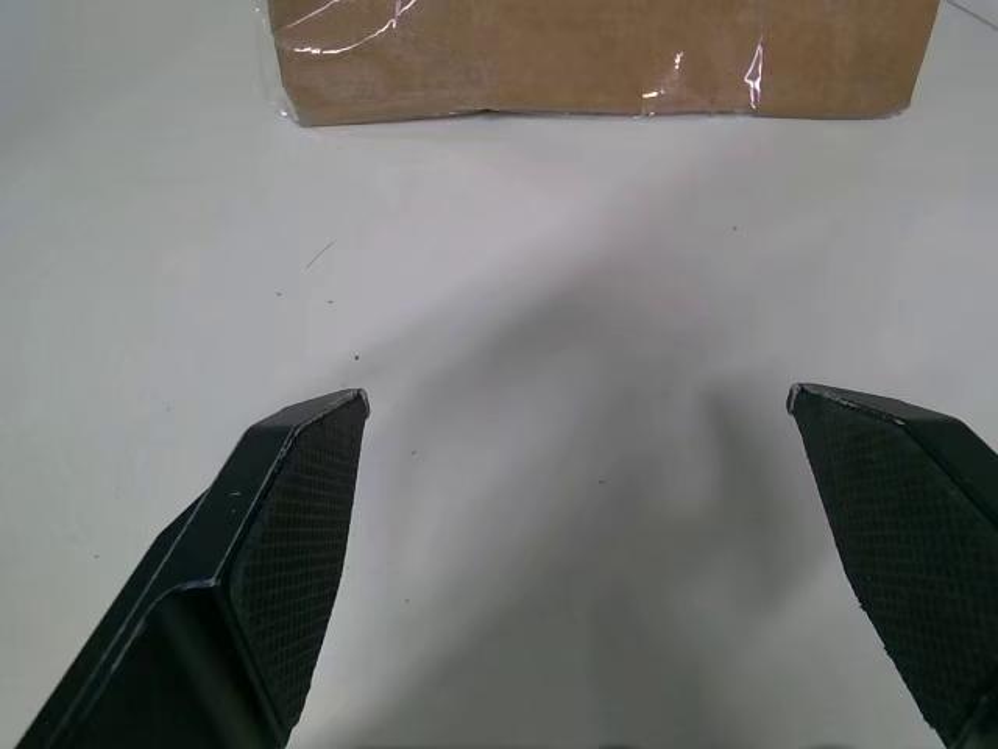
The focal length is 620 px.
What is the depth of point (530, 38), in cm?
18.7
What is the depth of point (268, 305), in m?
0.17
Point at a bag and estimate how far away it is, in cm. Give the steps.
Pixel: (599, 58)
Edges: (278, 63), (920, 63)
Span in pixels = 920 − 278 = 642 px
Physical span ≈ 20.5 cm
Depth = focal length × physical span / span in pixels = 620 × 20.5 / 642 = 19.8 cm
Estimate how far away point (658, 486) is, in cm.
14.5
